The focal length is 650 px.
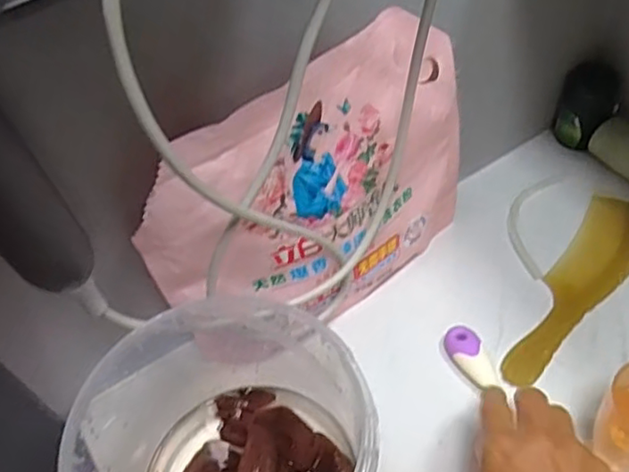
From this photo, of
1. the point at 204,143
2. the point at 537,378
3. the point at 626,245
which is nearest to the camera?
the point at 204,143

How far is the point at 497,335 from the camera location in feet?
1.649

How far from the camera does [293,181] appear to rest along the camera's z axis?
1.292 ft

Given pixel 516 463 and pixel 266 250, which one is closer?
pixel 516 463

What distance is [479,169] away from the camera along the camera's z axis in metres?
0.599

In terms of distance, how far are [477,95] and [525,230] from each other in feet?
0.406

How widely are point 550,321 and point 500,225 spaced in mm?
100

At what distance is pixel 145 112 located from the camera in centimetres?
26.0

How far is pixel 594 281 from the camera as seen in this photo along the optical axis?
1.706 ft

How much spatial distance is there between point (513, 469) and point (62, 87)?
299mm

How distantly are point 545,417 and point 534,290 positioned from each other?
0.562 ft

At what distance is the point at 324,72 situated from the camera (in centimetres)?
38.0

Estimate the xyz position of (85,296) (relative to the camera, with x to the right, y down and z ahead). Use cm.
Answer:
(-12.0, 3.2, 34.0)

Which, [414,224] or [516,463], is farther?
[414,224]

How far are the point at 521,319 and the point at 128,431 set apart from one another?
31.6 cm

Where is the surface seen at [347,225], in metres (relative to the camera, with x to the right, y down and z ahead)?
(0.023, -0.007, 0.445)

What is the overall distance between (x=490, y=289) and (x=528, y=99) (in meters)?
0.184

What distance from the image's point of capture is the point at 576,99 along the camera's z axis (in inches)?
23.26

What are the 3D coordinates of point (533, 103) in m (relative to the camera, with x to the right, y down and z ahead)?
(0.202, -0.122, 0.595)

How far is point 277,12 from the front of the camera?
36.4 centimetres

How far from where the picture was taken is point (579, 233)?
1.806 feet

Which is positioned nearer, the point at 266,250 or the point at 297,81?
the point at 297,81

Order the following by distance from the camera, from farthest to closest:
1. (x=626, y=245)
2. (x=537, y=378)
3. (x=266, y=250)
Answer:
(x=626, y=245)
(x=537, y=378)
(x=266, y=250)
